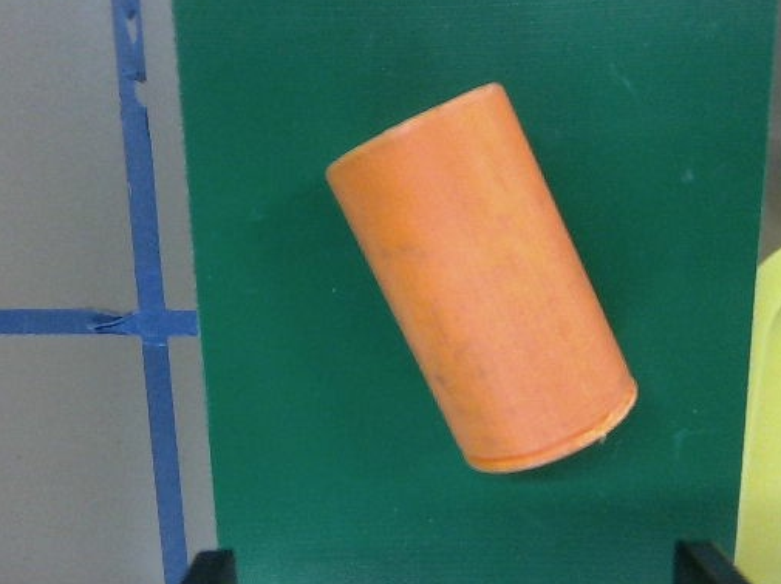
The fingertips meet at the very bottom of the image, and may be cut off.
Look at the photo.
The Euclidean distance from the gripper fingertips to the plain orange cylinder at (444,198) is 8.2 cm.
